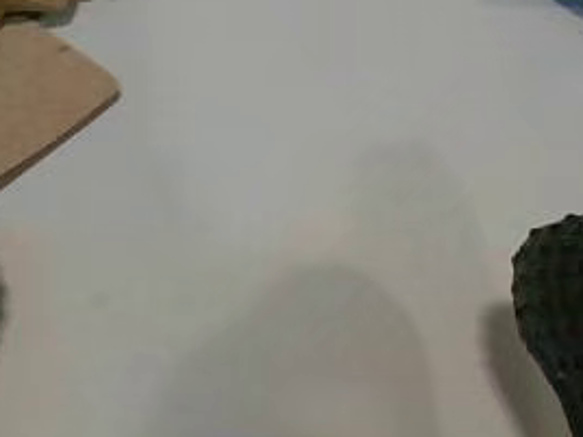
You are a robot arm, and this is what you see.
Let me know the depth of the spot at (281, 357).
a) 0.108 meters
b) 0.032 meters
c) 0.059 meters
a
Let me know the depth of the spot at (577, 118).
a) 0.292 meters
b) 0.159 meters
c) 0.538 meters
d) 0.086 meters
b
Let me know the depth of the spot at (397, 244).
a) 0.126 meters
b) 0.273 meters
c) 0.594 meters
a
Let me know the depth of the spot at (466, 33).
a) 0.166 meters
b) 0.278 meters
a
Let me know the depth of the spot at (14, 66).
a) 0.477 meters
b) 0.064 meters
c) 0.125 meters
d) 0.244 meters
c
